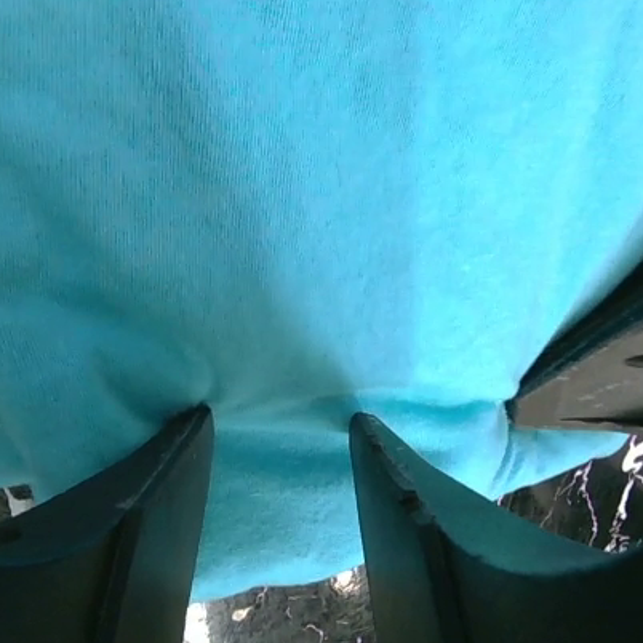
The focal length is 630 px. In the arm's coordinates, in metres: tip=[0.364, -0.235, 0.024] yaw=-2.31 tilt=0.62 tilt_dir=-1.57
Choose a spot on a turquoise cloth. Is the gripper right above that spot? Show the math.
Turquoise cloth: pixel (293, 192)
Where the gripper would land: (269, 420)
Gap right in the picture ≈ 0.003 m
Gap up in the picture ≈ 0.056 m
Picture right, in the arm's axes = (cos(yaw), sin(yaw)) = (cos(-2.31), sin(-2.31)) = (-0.674, -0.739)
Picture up, in the arm's axes = (-sin(yaw), cos(yaw)) = (0.739, -0.674)
Move = gap right × picture right + gap up × picture up = 0.003 × (-0.674, -0.739) + 0.056 × (0.739, -0.674) = (0.039, -0.040) m
New position = tip + move = (0.364, -0.235) + (0.039, -0.040) = (0.403, -0.275) m
Length of the move = √(0.039² + (-0.040)²) = 0.056 m
Lined up (within 0.02 m)? 0.056 ≥ 0.02, so no
